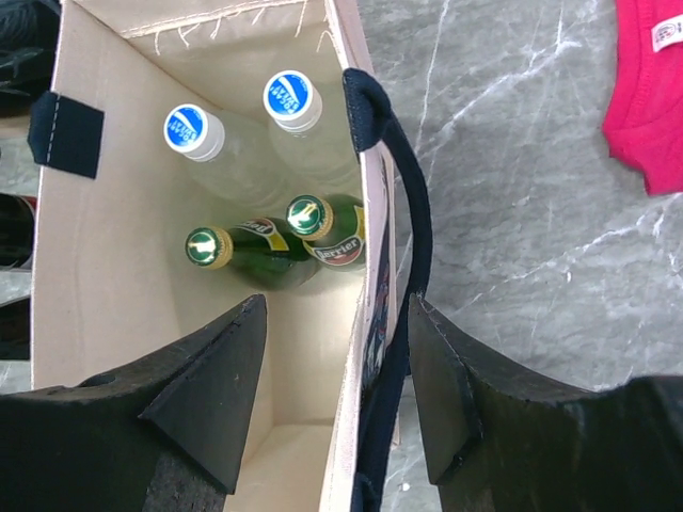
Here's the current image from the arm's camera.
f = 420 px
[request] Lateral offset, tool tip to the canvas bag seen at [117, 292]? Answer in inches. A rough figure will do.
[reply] 5 inches left, approximately.
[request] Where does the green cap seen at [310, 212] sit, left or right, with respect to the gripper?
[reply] Left, I think.
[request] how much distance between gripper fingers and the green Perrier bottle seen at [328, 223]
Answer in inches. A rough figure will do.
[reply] Looks like 5 inches.
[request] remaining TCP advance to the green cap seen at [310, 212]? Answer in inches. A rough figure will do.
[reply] Close to 4 inches.
